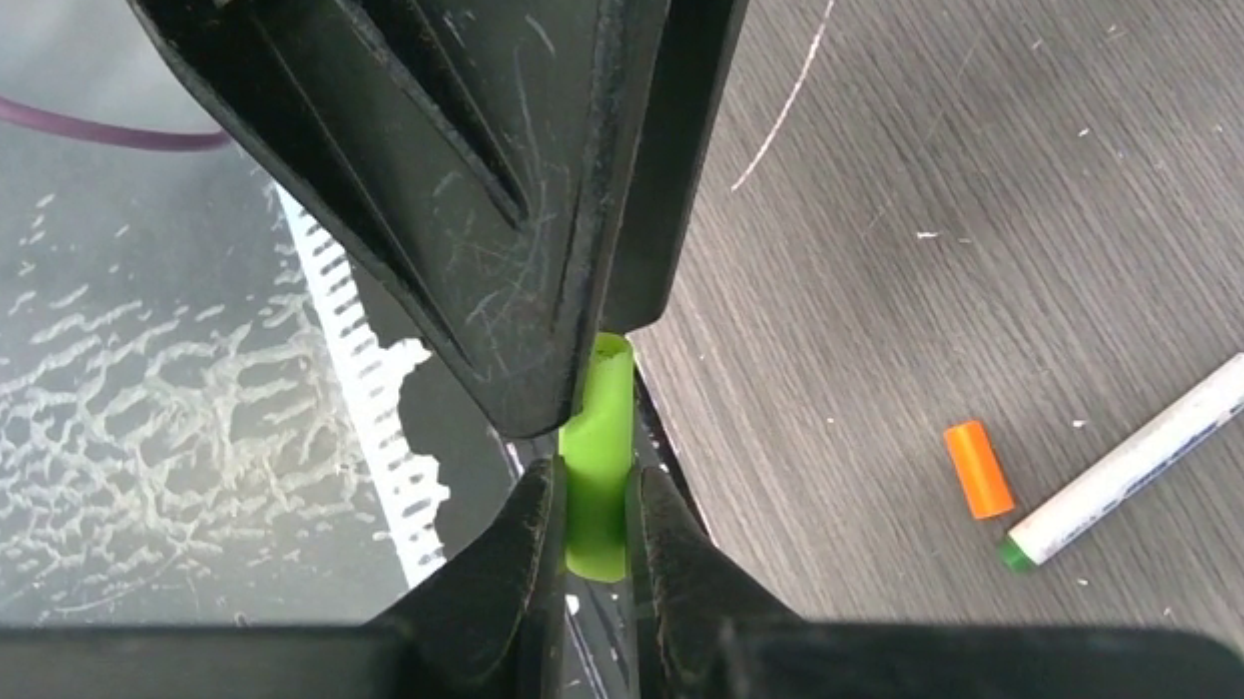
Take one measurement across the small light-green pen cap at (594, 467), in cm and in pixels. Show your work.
Actual span ≈ 4.1 cm
Endpoints: (590, 579), (601, 333)
Span in pixels = √((601 − 590)² + (579 − 333)²) = 246 px
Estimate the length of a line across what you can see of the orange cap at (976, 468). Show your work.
Actual span ≈ 3.1 cm
Endpoints: (959, 425), (997, 517)
Span in pixels = √((997 − 959)² + (517 − 425)²) = 100 px
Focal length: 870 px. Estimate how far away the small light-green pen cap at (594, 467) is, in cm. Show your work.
Depth = focal length × actual span / span in pixels = 870 × 4.1 / 246 = 14.5 cm
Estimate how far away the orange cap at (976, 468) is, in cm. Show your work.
Depth = focal length × actual span / span in pixels = 870 × 3.1 / 100 = 27.0 cm
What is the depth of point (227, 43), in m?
0.108
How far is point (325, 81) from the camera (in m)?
0.114
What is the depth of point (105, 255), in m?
0.464
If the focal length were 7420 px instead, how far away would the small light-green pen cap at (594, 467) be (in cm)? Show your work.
Depth = focal length × actual span / span in pixels = 7420 × 4.1 / 246 = 123.7 cm
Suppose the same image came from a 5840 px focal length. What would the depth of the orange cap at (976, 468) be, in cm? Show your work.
Depth = focal length × actual span / span in pixels = 5840 × 3.1 / 100 = 181.0 cm
